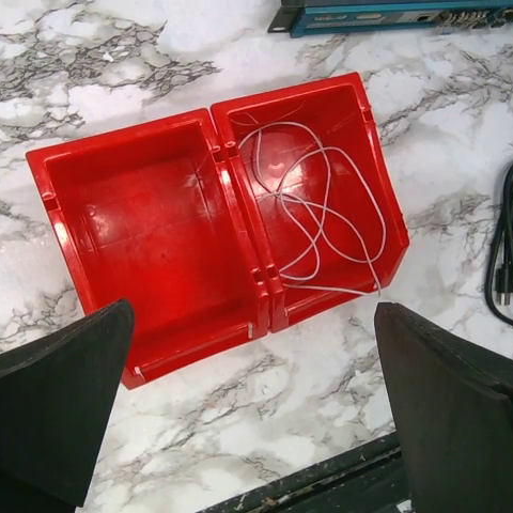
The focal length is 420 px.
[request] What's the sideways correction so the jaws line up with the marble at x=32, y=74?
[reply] left 18.4 cm
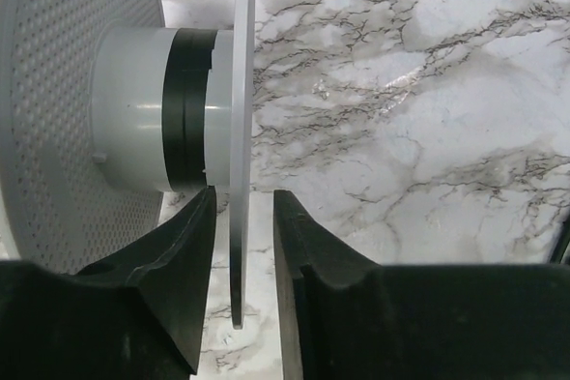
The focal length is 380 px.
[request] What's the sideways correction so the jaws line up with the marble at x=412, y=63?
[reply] right 12.2 cm
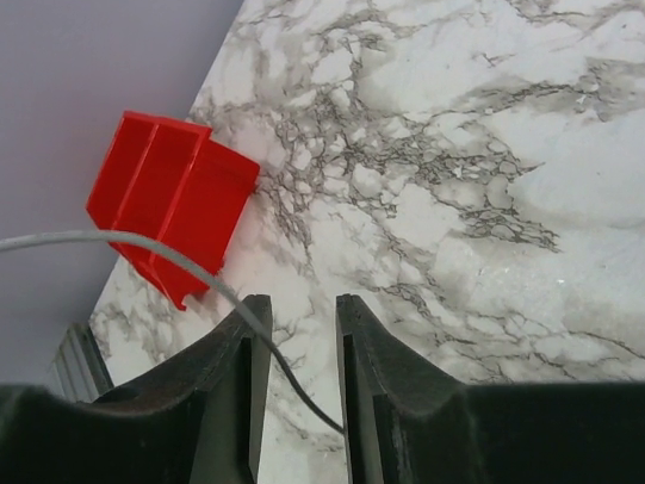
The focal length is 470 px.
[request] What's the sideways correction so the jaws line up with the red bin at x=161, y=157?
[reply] left 17.4 cm
